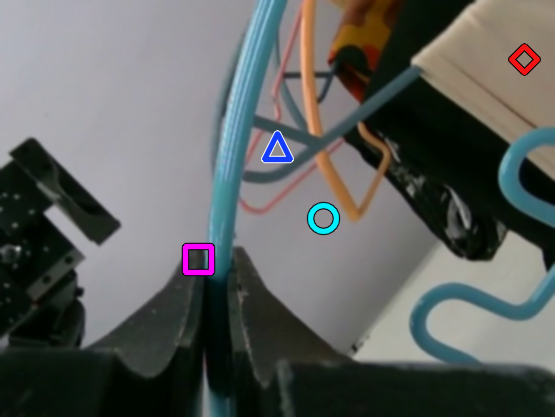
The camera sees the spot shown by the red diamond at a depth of 27.1 cm.
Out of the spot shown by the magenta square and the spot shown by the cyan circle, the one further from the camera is the spot shown by the cyan circle.
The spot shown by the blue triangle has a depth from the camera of 79.2 cm.
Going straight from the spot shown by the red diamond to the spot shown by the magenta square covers 23.4 cm.
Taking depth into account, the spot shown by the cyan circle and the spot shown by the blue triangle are 15.4 cm apart.
